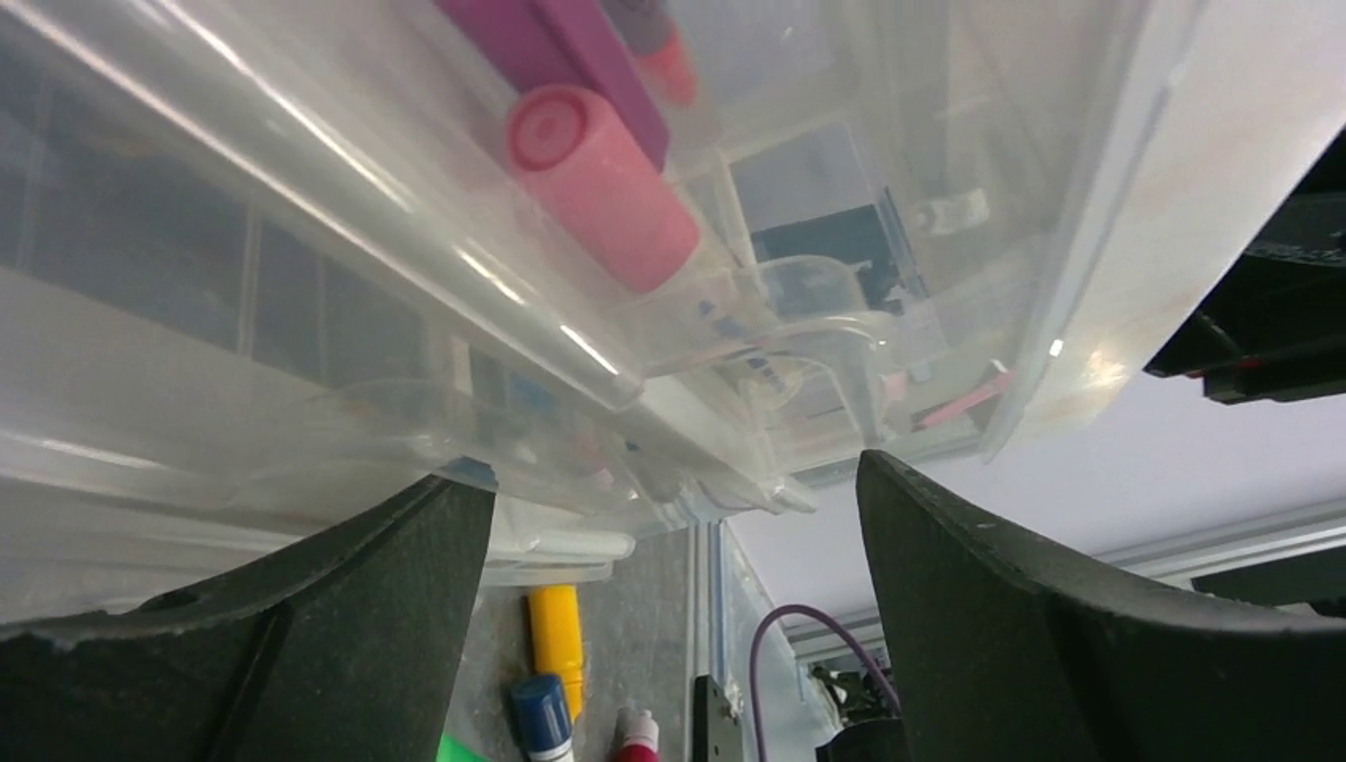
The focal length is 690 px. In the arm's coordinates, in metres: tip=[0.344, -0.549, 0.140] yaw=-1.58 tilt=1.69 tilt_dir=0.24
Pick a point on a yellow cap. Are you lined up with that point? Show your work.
Yellow cap: at (553, 602)
Going straight down, the gripper lands at: (674, 468)
Error right in the image ≈ 0.110 m (as if seen from straight overhead; perspective puts the point's pixel left of the landing spot)
Error up in the image ≈ 0.079 m (as if seen from straight overhead; perspective puts the point's pixel below the landing spot)
Image right, in the arm's axes = (cos(yaw), sin(yaw)) = (cos(-1.58), sin(-1.58)) = (-0.009, -1.000)
Image up, in the arm's axes = (-sin(yaw), cos(yaw)) = (1.000, -0.009)
Move = error right × image right + error up × image up = 0.110 × (-0.009, -1.000) + 0.079 × (1.000, -0.009) = (0.078, -0.111) m
Target = tip + move = (0.344, -0.549) + (0.078, -0.111) = (0.422, -0.660) m
Distance to move = √(0.078² + (-0.111)²) = 0.136 m
Lined up (within 0.02 m)? 0.136 ≥ 0.02, so no
